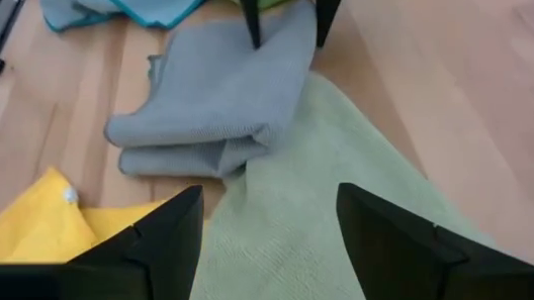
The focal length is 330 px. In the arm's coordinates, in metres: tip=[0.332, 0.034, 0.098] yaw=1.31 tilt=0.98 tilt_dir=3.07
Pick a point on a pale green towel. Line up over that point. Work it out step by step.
Pale green towel: at (275, 275)
Spot straight below the gripper: (297, 252)
Offset right in the picture ~ -0.011 m
Offset up in the picture ~ -0.009 m
Picture right, in the arm's axes = (cos(yaw), sin(yaw)) = (cos(1.31), sin(1.31)) = (0.258, 0.966)
Picture up, in the arm's axes = (-sin(yaw), cos(yaw)) = (-0.966, 0.258)
Move = offset right * picture right + offset up * picture up = -0.011 * (0.258, 0.966) + (-0.009) * (-0.966, 0.258) = (0.006, -0.013) m
New position = tip + move = (0.332, 0.034) + (0.006, -0.013) = (0.338, 0.021) m
Length of the move = sqrt(0.006**2 + (-0.013)**2) = 0.014 m
Lined up before the move (within 0.02 m)? 0.014 < 0.02, so yes
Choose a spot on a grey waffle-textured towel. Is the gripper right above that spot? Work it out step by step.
Grey waffle-textured towel: at (210, 122)
Spot straight below the gripper: (297, 252)
Offset right in the picture ~ -0.046 m
Offset up in the picture ~ 0.084 m
Picture right, in the arm's axes = (cos(yaw), sin(yaw)) = (cos(1.31), sin(1.31)) = (0.258, 0.966)
Picture up, in the arm's axes = (-sin(yaw), cos(yaw)) = (-0.966, 0.258)
Move = offset right * picture right + offset up * picture up = -0.046 * (0.258, 0.966) + 0.084 * (-0.966, 0.258) = (-0.093, -0.023) m
New position = tip + move = (0.332, 0.034) + (-0.093, -0.023) = (0.239, 0.011) m
Length of the move = sqrt((-0.093)**2 + (-0.023)**2) = 0.096 m
Lined up (within 0.02 m)? 0.096 >= 0.02, so no
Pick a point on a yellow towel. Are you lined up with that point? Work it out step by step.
Yellow towel: at (45, 230)
Spot straight below the gripper: (297, 252)
Offset right in the picture ~ -0.177 m
Offset up in the picture ~ 0.030 m
Picture right, in the arm's axes = (cos(yaw), sin(yaw)) = (cos(1.31), sin(1.31)) = (0.258, 0.966)
Picture up, in the arm's axes = (-sin(yaw), cos(yaw)) = (-0.966, 0.258)
Move = offset right * picture right + offset up * picture up = -0.177 * (0.258, 0.966) + 0.030 * (-0.966, 0.258) = (-0.075, -0.163) m
New position = tip + move = (0.332, 0.034) + (-0.075, -0.163) = (0.257, -0.129) m
Length of the move = sqrt((-0.075)**2 + (-0.163)**2) = 0.179 m
Lined up (within 0.02 m)? 0.179 >= 0.02, so no
